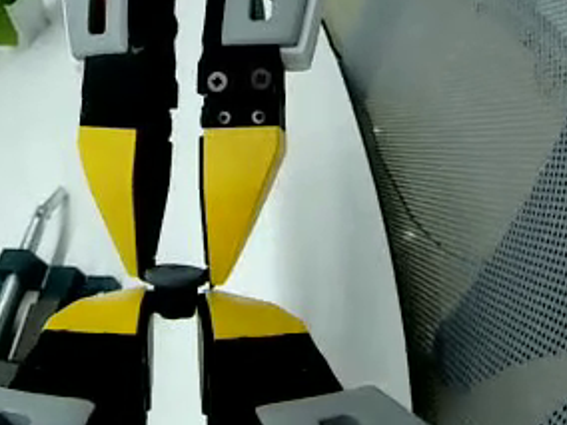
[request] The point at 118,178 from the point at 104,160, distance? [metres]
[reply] The distance is about 0.007 metres.
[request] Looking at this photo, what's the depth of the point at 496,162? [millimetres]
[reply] Maybe 240 millimetres.
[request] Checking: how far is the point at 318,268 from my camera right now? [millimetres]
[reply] I'd estimate 282 millimetres.
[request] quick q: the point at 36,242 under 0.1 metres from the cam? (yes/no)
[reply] No
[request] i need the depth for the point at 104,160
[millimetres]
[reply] Depth: 115 millimetres.
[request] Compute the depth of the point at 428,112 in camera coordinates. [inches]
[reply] The point at 428,112 sits about 11.8 inches away.
